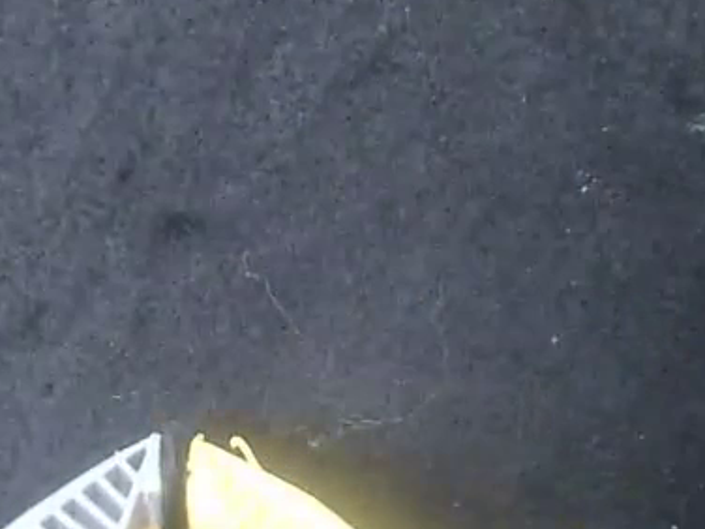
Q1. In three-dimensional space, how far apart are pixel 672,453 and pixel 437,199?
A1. approx 56 millimetres

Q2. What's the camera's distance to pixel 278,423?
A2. Around 131 millimetres.

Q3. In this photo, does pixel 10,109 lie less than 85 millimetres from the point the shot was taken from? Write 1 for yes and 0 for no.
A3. 0

